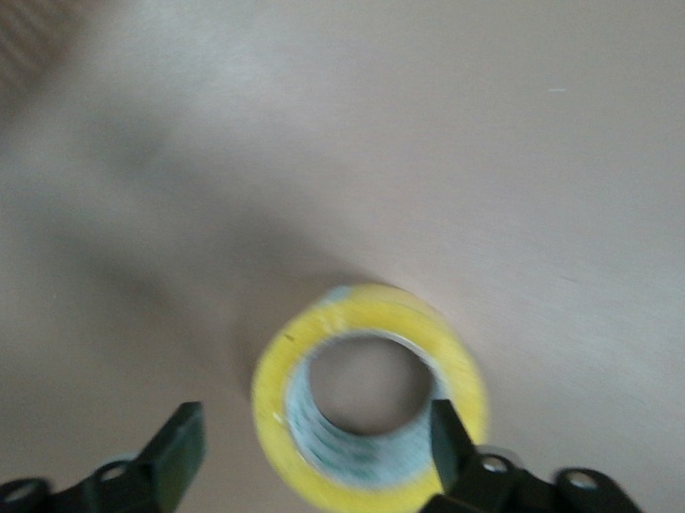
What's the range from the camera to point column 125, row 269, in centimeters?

25 cm

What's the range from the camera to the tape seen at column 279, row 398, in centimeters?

20 cm

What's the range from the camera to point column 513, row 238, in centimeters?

23 cm

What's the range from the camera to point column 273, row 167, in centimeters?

24 cm

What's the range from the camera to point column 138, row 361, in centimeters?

25 cm

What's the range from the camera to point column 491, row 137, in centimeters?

23 cm

